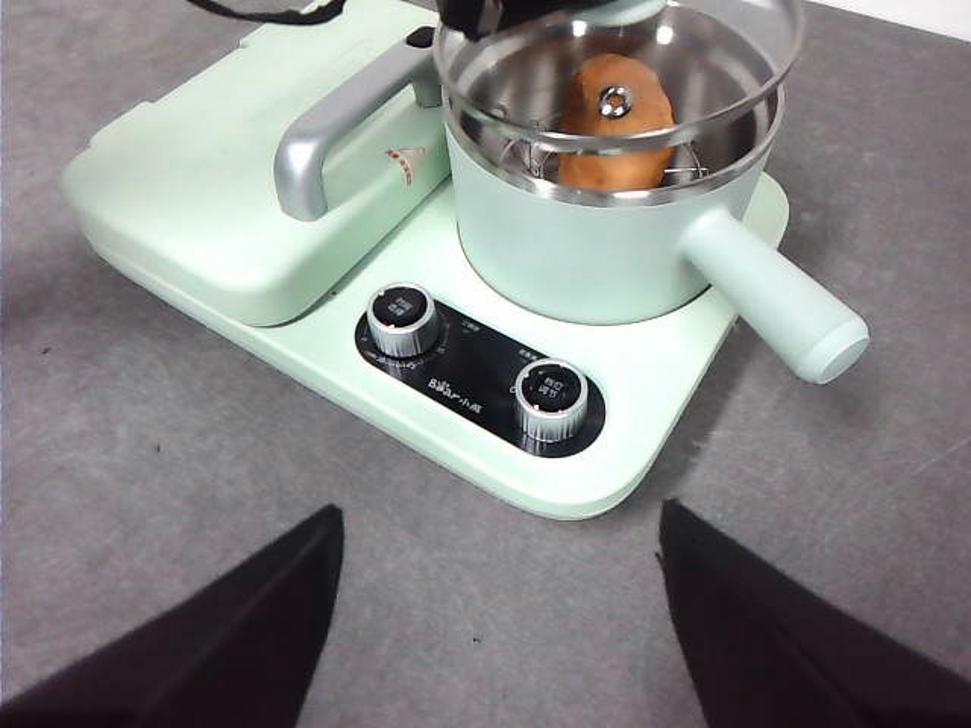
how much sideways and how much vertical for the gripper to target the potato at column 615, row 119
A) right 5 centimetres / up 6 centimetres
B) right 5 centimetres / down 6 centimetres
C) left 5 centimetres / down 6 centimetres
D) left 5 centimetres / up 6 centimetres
A
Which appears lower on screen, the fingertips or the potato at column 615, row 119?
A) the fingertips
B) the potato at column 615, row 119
A
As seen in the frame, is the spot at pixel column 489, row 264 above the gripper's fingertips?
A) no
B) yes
B
